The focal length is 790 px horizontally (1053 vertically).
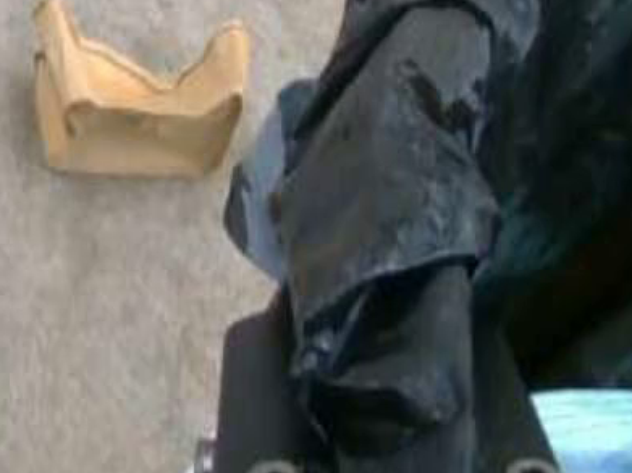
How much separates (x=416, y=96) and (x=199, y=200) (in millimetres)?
512

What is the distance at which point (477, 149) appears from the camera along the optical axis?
4.99 inches

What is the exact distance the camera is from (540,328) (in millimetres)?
203

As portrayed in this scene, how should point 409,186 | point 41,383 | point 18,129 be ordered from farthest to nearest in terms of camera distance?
point 18,129, point 41,383, point 409,186

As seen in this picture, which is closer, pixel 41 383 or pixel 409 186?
pixel 409 186

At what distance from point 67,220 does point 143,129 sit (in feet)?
0.238

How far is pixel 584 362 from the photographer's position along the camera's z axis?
0.685 feet

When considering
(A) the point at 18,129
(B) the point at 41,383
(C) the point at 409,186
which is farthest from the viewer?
(A) the point at 18,129

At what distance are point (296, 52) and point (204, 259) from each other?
8.91 inches

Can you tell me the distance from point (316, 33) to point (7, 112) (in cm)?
31.7

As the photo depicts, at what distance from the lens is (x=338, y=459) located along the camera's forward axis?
0.324ft

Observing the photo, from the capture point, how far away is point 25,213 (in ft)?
1.775

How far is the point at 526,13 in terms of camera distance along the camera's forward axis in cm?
13.0

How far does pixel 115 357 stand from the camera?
1.708ft

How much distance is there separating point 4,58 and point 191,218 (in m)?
0.169

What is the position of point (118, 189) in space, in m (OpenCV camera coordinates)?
(-0.147, -0.026, 0.587)

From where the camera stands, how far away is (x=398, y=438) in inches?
3.77

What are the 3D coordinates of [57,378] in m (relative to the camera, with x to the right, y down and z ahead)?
(-0.166, 0.068, 0.495)

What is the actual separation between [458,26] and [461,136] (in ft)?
0.048

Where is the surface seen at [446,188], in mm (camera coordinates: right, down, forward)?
(18, -5, 108)

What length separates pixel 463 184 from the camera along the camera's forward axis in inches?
4.33

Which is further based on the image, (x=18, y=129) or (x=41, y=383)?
(x=18, y=129)
